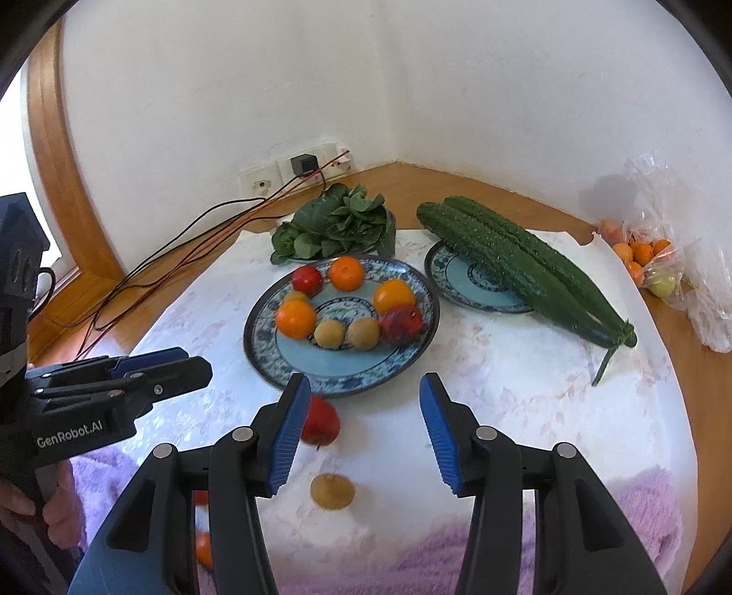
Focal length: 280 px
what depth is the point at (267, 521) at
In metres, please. Around 0.132 m.
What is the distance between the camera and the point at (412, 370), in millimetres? Around 209 mm.
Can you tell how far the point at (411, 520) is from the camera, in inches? Around 5.0 in.
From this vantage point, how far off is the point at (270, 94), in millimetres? Around 453 mm.
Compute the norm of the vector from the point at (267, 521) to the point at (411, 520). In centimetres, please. Around 9.0 cm.
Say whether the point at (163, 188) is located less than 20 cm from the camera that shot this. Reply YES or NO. NO.
